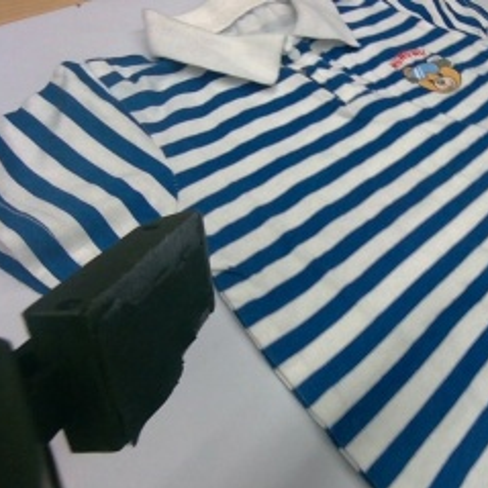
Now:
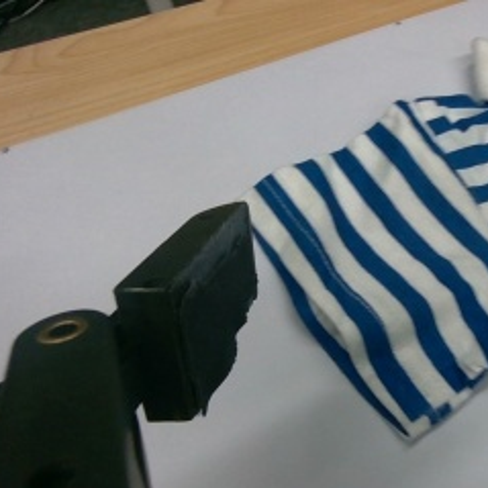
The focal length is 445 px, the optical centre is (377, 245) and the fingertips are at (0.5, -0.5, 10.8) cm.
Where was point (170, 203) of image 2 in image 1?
out of view
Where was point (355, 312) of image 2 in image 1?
[22, 227]
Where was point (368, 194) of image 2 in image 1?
[43, 141]
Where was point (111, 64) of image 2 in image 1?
out of view
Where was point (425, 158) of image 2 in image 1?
[97, 105]
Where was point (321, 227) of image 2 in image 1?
out of view
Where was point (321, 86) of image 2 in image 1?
out of view
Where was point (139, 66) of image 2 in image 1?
out of view
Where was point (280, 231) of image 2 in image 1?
out of view
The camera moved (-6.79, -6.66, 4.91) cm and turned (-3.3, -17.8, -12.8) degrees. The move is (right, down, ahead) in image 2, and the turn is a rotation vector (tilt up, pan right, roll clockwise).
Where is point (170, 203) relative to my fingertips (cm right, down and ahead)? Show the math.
Same point in image 1: out of view, so can't triangulate
Estimated depth ≈ 18.1 cm
Right of the camera = (x − centre x) × depth ÷ focal length = (170 − 377) × 18.1 ÷ 445 = -8.4 cm
Down from the camera = (y − centre y) × depth ÷ focal length = (203 − 245) × 18.1 ÷ 445 = -1.7 cm
From the fingertips = (right, down, depth) − fingertips = (-8.4, -1.7, 18.1) − (0.5, -0.5, 10.8) = (-8.9, -1.2, 7.3) cm
Between the fingers? no
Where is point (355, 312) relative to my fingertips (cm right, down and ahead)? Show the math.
Same point in image 1: (22, 227)
Lens distortion: small
With the camera's turn undone = (22, 227) rotated by (3.3, 17.8, 12.8) degrees = (218, 154)
Parallax in y = 154 − 312 = -158 px
Pixels from centre = 154 − 245 = -91 px
Depth = (focal length × move down − pixels from centre × move ahead) ÷ parallax = (445 × (-6.66) − (-91) × 4.91) ÷ (-158) = (-2963.7 − (-446.81)) ÷ (-158) = -2516.89 ÷ (-158) = 15.9 cm
Right of the camera = (x − centre x) × depth ÷ focal length = (355 − 377) × 15.9 ÷ 445 = -0.8 cm
Down from the camera = (y − centre y) × depth ÷ focal length = (312 − 245) × 15.9 ÷ 445 = 2.4 cm
From the fingertips = (right, down, depth) − fingertips = (-0.8, 2.4, 15.9) − (0.5, -0.5, 10.8) = (-1.3, 2.9, 5.1) cm
Between the fingers? no
